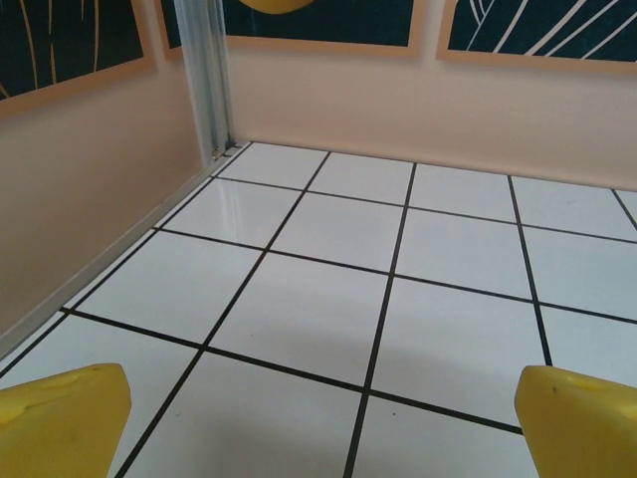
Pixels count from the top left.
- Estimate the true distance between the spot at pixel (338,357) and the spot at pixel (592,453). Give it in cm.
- 17.1 centimetres
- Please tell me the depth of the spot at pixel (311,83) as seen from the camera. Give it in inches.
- Its depth is about 18.5 inches.
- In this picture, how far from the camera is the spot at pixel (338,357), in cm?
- 23.3 centimetres from the camera.
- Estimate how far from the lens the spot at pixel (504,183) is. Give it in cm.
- It's 41.0 centimetres away.
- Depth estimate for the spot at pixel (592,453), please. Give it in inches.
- 2.7 inches or so.
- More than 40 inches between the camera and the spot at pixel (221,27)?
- no
